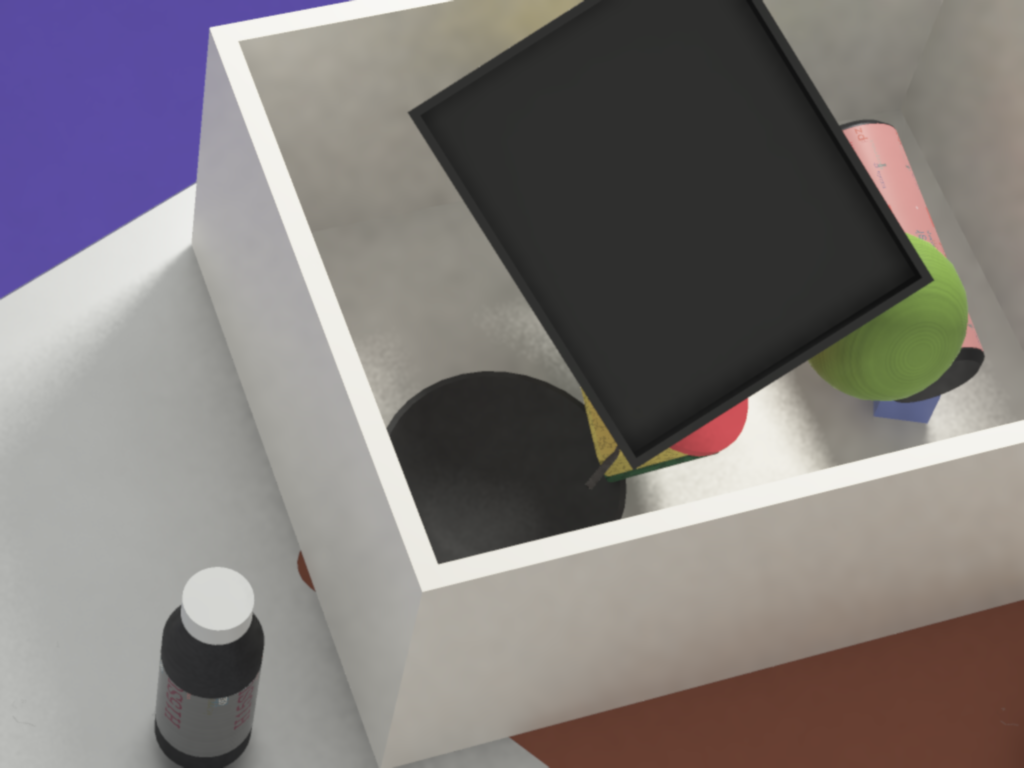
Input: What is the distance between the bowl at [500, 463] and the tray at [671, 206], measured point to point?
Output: About 19 centimetres
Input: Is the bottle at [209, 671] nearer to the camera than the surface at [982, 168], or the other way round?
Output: The bottle at [209, 671]
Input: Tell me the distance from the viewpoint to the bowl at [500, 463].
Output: About 145 centimetres
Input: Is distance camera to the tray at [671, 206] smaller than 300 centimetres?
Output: Yes
